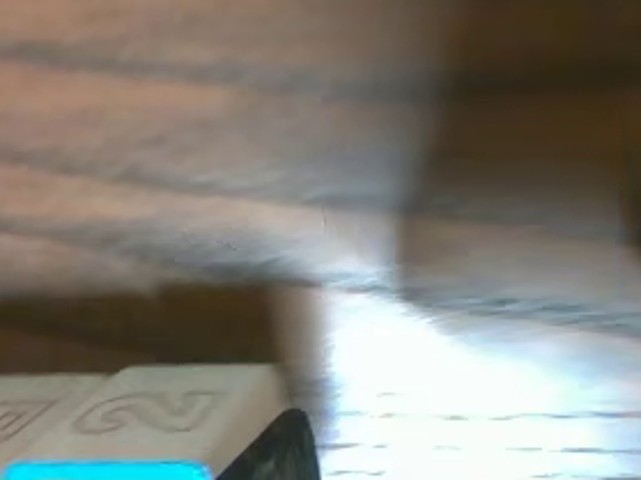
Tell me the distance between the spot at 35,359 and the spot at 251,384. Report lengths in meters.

0.043 meters

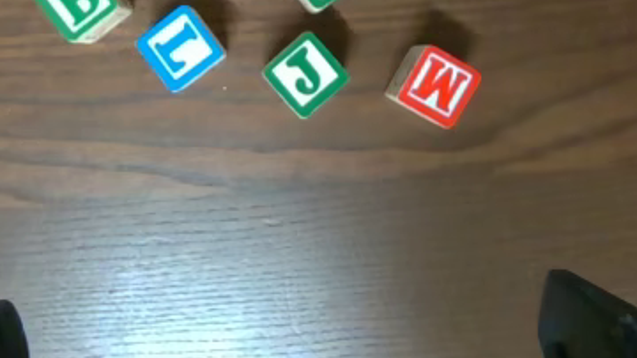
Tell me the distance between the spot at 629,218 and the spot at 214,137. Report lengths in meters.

0.226 meters

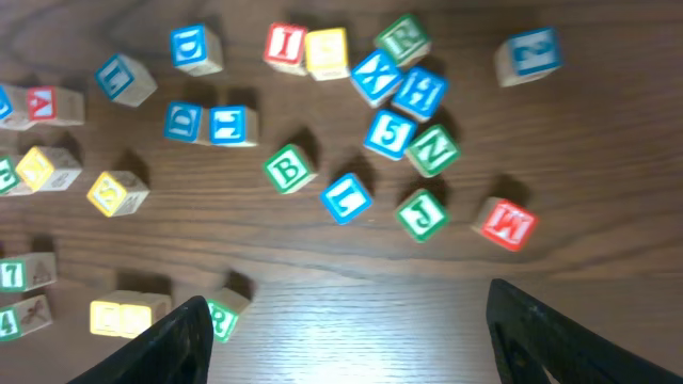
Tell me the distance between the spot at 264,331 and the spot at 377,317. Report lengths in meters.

0.105 meters

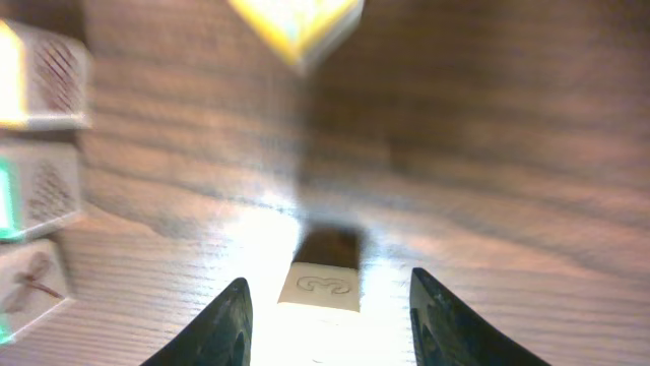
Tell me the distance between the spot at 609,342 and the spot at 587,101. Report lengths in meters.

0.099 meters

